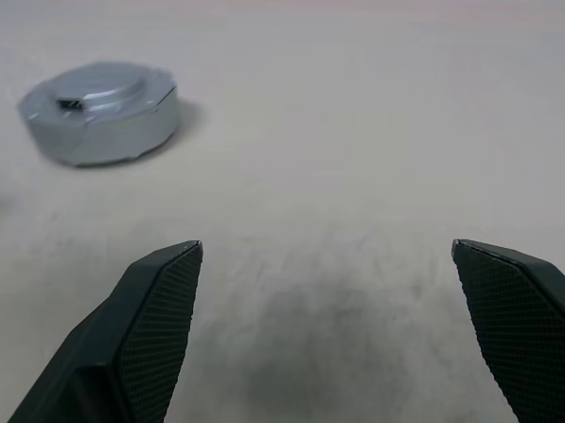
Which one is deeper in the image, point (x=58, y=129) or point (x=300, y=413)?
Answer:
point (x=58, y=129)
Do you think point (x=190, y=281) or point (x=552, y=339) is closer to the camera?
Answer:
point (x=552, y=339)
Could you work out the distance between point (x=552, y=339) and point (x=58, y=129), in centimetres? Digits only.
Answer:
22
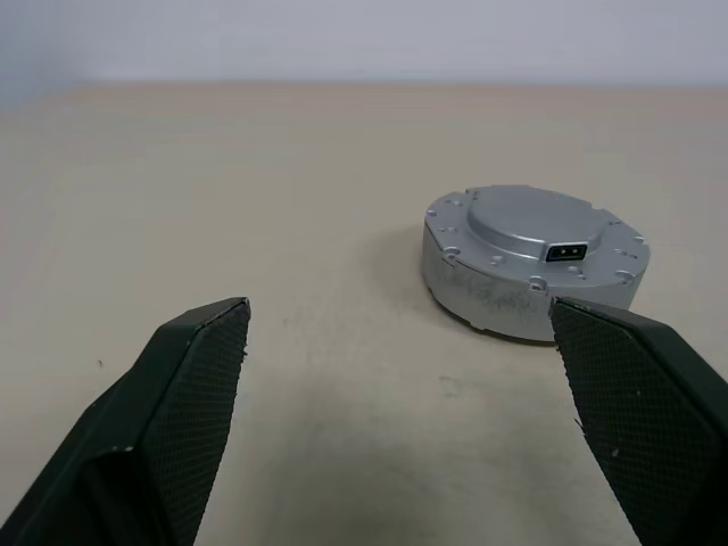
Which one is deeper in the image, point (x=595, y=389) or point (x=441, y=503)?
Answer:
point (x=441, y=503)
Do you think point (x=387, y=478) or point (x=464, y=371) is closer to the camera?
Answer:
point (x=387, y=478)
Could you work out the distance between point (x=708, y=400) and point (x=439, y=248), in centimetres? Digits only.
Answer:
13
